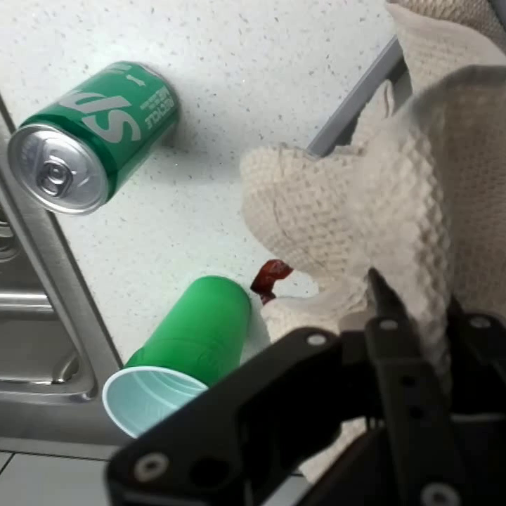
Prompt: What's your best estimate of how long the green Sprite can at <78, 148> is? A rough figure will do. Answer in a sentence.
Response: The true length of the green Sprite can at <78, 148>, not its pixel size, is 0.11 m.

